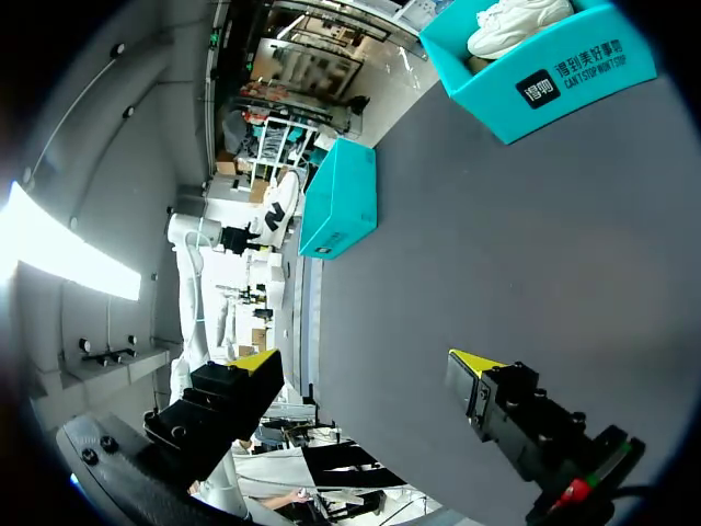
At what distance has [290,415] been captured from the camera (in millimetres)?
1936

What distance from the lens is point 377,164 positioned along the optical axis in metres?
0.69

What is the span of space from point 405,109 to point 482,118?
232.4cm

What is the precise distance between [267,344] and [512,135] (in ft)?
15.49

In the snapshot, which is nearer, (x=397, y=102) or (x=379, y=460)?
(x=379, y=460)

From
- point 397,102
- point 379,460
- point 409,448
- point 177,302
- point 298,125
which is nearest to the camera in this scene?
point 409,448

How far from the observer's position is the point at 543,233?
23.6 centimetres

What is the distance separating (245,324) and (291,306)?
10.084 feet

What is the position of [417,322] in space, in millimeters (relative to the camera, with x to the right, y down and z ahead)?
(104, 105, 445)

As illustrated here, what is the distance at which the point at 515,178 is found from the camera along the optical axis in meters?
0.28

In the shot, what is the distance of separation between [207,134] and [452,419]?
16.828 ft

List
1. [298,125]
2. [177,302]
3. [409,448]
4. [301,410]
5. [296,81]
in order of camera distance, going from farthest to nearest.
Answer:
[296,81] > [177,302] > [298,125] > [301,410] > [409,448]

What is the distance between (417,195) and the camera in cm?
49.0

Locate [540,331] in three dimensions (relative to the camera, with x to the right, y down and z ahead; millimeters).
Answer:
(225, 79, 226)

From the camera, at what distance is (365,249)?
0.69 meters

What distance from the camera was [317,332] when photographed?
1.02m

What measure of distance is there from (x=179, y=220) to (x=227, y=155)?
4.54 meters

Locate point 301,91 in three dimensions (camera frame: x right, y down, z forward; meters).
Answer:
(-0.985, -2.751, 2.660)

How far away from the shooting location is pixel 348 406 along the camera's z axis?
663 millimetres

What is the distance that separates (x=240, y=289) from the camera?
64.64 inches

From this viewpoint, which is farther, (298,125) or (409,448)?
(298,125)

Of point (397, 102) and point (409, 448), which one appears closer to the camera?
point (409, 448)

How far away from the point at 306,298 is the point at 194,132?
3845 millimetres
